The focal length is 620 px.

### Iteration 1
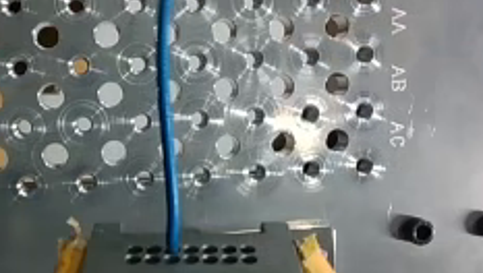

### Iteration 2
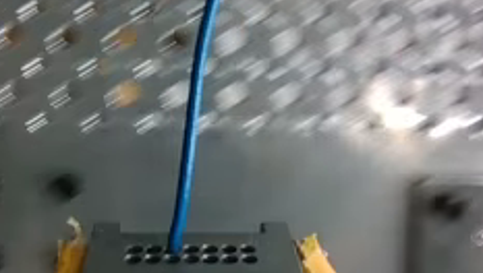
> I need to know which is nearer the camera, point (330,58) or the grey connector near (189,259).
the grey connector near (189,259)
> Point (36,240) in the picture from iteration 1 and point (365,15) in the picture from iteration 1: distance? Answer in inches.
roughly 5.5 inches
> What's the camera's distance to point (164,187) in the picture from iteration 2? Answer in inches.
roughly 9.0 inches
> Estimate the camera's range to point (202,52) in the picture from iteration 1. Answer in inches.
roughly 8.5 inches
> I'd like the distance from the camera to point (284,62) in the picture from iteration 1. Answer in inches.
roughly 8.8 inches
